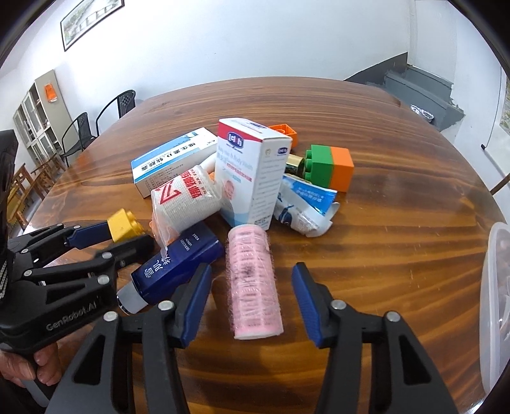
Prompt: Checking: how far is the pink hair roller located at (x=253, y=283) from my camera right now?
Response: about 9.6 cm

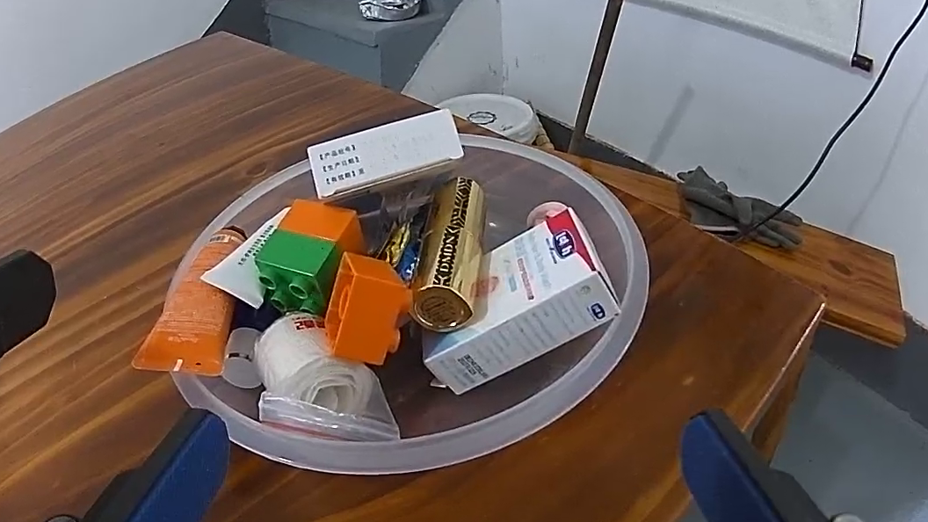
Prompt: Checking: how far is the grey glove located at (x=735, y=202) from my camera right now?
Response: about 75.3 cm

